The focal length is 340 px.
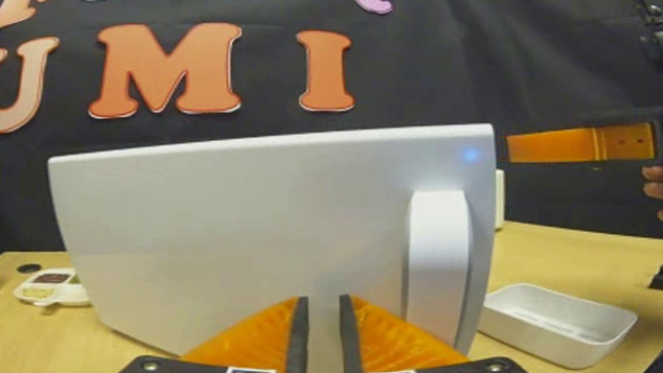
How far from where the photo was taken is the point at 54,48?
558 millimetres

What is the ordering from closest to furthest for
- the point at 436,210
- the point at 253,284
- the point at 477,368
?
1. the point at 477,368
2. the point at 436,210
3. the point at 253,284

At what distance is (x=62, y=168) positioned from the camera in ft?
0.623

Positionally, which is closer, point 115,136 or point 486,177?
point 486,177

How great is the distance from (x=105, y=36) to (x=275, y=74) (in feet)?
1.553

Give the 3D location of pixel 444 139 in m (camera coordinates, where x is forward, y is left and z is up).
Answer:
(0.118, -0.042, 0.020)

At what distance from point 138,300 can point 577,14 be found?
50.76 inches

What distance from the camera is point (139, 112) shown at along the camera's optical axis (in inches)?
26.78

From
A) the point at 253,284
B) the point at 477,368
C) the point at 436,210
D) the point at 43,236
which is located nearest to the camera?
the point at 477,368

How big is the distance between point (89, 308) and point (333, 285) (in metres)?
0.363

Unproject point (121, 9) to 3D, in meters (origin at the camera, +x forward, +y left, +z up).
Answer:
(0.629, 0.549, 0.521)

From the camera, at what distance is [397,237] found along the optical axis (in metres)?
0.133

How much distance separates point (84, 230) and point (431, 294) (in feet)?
0.782

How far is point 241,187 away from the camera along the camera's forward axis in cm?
14.6

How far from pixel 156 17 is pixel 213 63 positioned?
0.229 meters

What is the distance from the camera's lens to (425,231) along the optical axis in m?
0.113

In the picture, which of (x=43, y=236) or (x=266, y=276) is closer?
(x=266, y=276)

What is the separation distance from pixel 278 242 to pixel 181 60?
2.461 feet

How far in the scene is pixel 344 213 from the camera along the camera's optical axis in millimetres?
136

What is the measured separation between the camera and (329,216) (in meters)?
0.138

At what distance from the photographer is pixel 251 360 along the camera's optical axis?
0.273 feet

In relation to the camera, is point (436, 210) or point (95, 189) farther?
point (95, 189)

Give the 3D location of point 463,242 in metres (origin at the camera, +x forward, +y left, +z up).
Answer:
(0.110, -0.047, -0.023)
